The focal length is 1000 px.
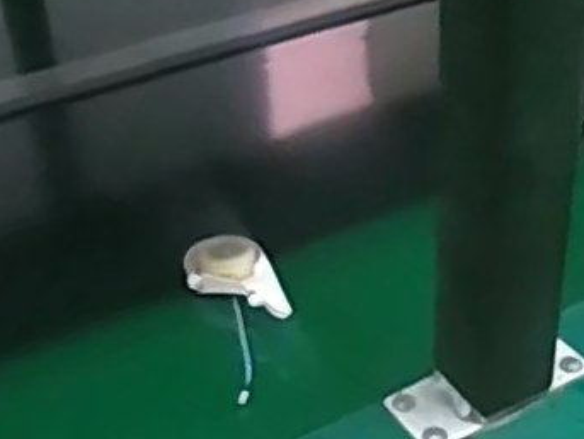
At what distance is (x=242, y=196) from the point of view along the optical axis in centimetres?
140.1

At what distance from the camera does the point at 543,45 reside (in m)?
0.36

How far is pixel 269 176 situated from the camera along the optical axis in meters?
1.39

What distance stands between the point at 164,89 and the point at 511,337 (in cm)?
93.5

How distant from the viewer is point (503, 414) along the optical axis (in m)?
0.47

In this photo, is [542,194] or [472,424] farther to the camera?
[472,424]

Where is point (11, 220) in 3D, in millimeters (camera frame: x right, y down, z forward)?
(-422, 0, 1533)

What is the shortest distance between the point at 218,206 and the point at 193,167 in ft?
0.22

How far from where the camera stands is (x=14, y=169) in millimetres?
1482

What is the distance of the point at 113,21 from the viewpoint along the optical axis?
1360 millimetres

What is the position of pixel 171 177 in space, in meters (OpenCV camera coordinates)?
(-0.167, -0.059, 1.394)

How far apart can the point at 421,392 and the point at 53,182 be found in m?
1.13

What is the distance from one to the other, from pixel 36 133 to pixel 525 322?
1.11 m

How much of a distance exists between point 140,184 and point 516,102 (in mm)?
1071

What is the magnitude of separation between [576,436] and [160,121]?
96.1cm

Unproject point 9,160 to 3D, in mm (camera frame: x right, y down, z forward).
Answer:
(-408, -87, 1469)

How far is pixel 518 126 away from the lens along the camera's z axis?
0.38 m

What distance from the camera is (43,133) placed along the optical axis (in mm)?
1442

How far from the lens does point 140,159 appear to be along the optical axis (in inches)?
54.16
